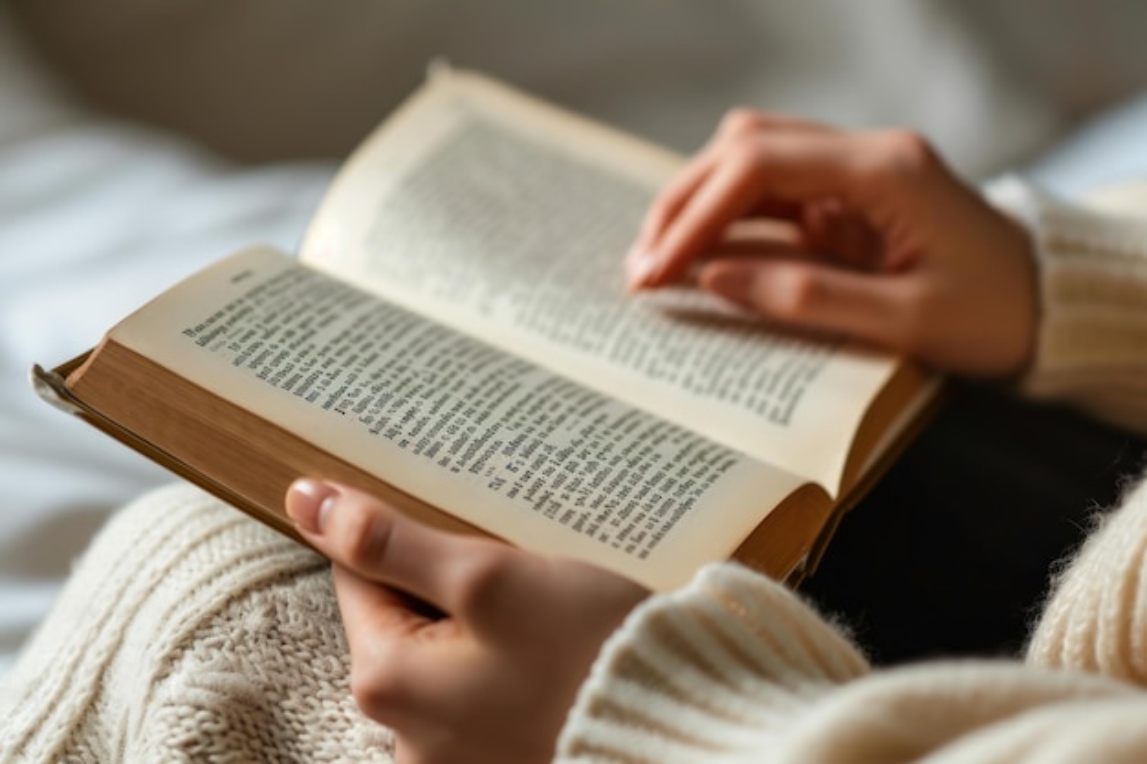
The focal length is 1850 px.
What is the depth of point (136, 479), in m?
0.583
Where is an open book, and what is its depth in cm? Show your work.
Location: (502, 363)
Edges: (41, 371), (913, 422)
Apparent size = sqrt((913 - 41)**2 + (422 - 371)**2) = 873 px
Actual size ~ 23.0 cm
Distance from the camera = focal length * actual size / apparent size = 1850 * 23.0 / 873 = 48.7 cm
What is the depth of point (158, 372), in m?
0.448
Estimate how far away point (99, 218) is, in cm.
69.4
